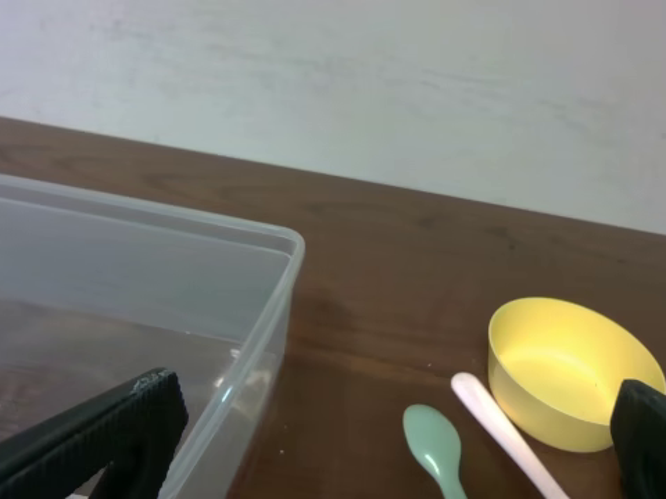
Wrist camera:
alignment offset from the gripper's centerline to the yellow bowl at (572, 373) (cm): right 14; down 16
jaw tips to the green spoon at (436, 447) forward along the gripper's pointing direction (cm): 13
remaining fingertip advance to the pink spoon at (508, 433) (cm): 14
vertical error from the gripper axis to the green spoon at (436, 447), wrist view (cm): down 15
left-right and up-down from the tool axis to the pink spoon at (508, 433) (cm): right 7; down 16
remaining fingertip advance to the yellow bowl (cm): 21
